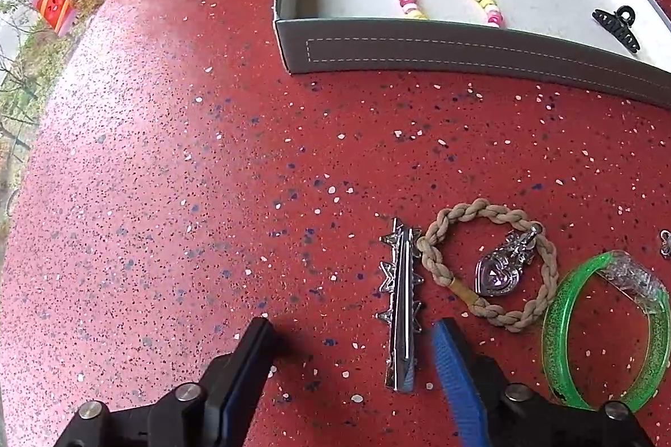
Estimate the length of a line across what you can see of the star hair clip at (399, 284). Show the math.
Real size ≈ 6.5 cm
Opposite edges: (396, 391), (402, 222)
Size in the image = sqrt((402 - 396)^2 + (391 - 222)^2) = 169 px
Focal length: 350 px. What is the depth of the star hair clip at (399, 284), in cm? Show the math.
Depth = focal length * real size / size in the image = 350 * 6.5 / 169 = 13.5 cm
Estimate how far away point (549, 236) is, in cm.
13.5
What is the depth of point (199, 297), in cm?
12.7
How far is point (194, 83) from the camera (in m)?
0.157
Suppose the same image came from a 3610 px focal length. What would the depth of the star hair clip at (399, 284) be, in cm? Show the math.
Depth = focal length * real size / size in the image = 3610 * 6.5 / 169 = 138.8 cm
